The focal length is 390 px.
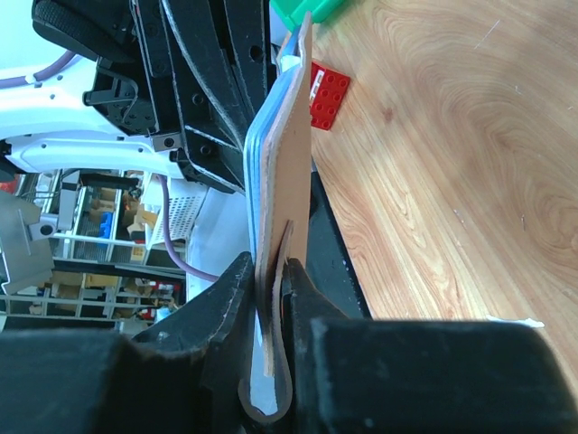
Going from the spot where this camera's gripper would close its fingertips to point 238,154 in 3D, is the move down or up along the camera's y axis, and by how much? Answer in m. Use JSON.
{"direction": "up", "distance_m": 0.050}

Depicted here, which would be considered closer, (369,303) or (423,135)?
(423,135)

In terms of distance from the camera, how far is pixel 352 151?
40.4cm

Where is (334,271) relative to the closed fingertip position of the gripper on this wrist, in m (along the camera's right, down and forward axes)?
(0.054, 0.039, 0.250)

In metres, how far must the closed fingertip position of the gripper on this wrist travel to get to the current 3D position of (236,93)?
0.09

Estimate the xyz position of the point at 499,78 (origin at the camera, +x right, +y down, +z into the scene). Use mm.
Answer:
(141, -93, 257)

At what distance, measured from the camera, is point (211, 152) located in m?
0.22

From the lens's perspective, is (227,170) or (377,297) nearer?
(227,170)

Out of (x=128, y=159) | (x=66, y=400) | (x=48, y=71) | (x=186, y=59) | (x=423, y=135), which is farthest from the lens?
(x=128, y=159)

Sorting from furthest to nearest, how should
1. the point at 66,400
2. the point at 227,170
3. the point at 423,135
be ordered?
the point at 423,135 → the point at 227,170 → the point at 66,400

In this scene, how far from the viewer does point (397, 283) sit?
1.029ft

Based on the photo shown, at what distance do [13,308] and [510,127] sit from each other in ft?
16.79

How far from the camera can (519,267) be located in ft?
0.74

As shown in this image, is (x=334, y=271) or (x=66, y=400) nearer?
(x=66, y=400)

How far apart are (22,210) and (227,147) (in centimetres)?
78.8

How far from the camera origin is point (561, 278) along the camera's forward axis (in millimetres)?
205

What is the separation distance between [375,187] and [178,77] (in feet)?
0.70

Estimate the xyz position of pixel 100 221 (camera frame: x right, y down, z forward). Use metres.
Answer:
(-1.921, 0.051, 3.922)

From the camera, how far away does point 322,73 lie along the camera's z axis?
0.42m

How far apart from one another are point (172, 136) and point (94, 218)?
4149mm

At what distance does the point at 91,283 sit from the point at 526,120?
5.00 m

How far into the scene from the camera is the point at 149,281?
4.20 m

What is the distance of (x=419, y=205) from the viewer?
306 mm

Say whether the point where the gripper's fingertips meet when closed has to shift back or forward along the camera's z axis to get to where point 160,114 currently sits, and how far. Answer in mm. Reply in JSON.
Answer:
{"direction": "forward", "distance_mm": 78}

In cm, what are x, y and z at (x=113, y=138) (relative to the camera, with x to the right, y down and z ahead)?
(-19.7, -8.8, 43.1)

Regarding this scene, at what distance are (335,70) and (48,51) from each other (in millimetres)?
510

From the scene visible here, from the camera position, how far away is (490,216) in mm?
248
